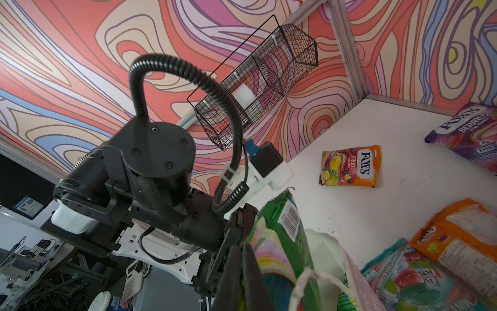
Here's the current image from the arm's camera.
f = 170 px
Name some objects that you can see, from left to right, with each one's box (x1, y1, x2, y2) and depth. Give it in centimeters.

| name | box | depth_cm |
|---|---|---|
| black wire basket | [187, 15, 318, 150] | 57.6 |
| orange candy bag | [319, 145, 381, 187] | 48.1 |

